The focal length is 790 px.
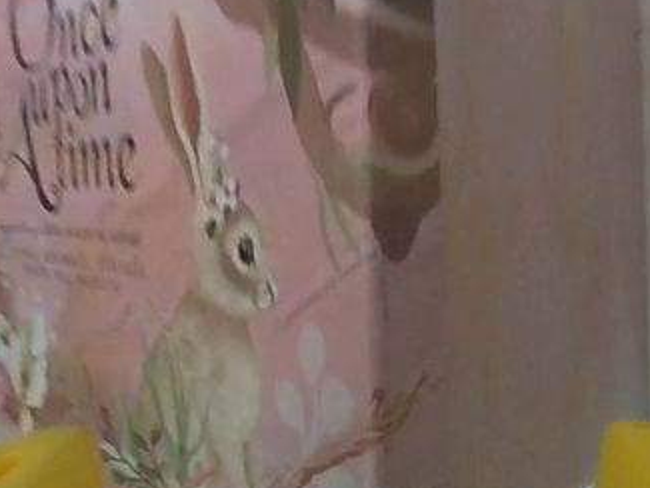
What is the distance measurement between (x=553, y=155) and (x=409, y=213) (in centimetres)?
4.0

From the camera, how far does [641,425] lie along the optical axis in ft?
0.293

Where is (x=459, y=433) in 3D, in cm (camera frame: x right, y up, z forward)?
(2.0, -2.7, 11.8)

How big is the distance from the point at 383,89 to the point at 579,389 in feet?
0.239

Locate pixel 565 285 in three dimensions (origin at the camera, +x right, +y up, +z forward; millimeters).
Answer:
(42, -7, 139)

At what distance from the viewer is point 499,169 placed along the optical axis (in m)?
0.122

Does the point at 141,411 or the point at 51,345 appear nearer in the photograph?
the point at 141,411

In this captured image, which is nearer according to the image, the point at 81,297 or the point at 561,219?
the point at 561,219

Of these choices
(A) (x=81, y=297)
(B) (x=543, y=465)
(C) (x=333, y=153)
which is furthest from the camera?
(A) (x=81, y=297)

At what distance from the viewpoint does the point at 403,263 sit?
10.7 cm

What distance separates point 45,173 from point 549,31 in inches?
4.50

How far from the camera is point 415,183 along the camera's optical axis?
0.108 metres

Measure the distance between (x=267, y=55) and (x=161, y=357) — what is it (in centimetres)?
6.2

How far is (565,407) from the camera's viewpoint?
14.0cm

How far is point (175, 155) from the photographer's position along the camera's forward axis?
5.41 inches

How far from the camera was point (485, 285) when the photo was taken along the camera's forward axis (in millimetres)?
121

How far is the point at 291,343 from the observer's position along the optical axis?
0.118m

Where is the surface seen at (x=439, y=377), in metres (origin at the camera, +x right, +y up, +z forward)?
(0.016, -0.019, 0.113)

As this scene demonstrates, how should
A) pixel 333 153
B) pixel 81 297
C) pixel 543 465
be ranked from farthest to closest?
1. pixel 81 297
2. pixel 543 465
3. pixel 333 153

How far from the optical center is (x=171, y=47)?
0.443ft

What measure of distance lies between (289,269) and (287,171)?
0.047ft

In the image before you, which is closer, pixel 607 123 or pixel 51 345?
pixel 607 123

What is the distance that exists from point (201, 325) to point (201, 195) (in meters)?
0.022
